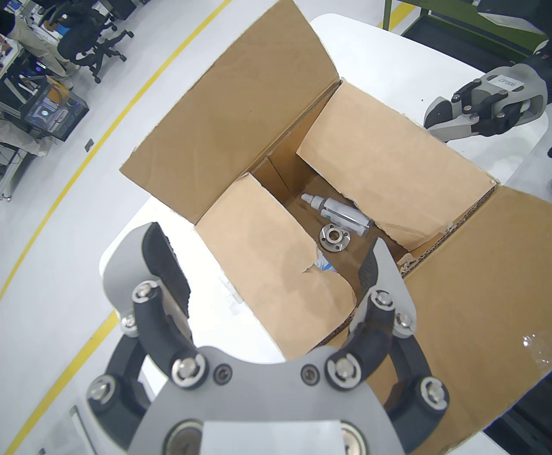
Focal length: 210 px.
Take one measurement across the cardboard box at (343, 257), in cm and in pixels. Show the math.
Physical size: about 31.0 cm
Edge pixels: (276, 343), (437, 140)
Size in the image = sqrt((437 - 276)^2 + (343 - 140)^2) = 259 px
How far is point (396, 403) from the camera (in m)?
0.064
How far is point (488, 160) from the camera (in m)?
0.338
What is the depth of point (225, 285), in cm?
45.8
